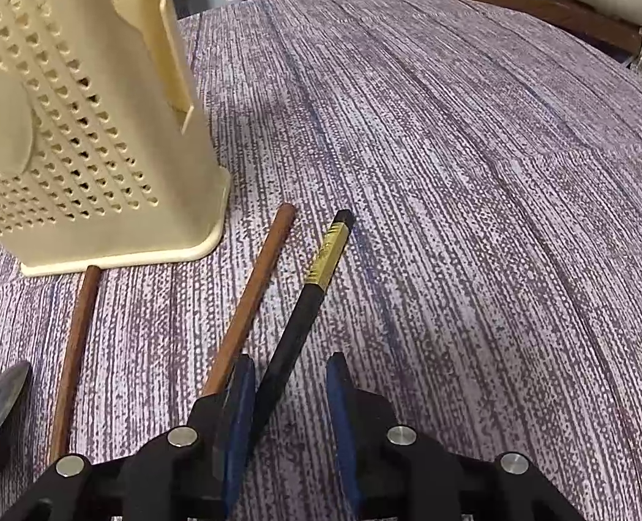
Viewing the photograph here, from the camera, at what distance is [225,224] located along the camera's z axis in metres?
0.176

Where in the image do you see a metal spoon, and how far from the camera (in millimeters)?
(2, 399), 117 millimeters

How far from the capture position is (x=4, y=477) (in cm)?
10.2

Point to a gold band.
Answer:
(320, 272)

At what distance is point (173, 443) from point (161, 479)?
12 mm

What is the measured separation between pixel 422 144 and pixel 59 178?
0.178 metres

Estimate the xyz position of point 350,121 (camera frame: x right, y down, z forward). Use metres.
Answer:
(0.019, -0.084, 0.217)

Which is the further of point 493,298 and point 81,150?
point 493,298

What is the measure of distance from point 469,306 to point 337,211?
7.2cm

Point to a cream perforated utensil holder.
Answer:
[56,118]

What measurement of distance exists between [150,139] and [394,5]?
0.383m

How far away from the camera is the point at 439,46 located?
280 mm

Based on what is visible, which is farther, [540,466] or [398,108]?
[398,108]

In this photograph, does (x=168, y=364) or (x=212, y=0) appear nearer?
(x=168, y=364)

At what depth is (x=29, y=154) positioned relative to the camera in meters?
0.106

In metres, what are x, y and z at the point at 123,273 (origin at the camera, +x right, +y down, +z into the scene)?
(-0.095, 0.006, 0.164)

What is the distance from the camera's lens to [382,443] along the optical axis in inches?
3.00

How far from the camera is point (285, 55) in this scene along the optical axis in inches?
11.34

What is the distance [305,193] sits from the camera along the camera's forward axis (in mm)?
182

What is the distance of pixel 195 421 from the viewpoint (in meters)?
0.083
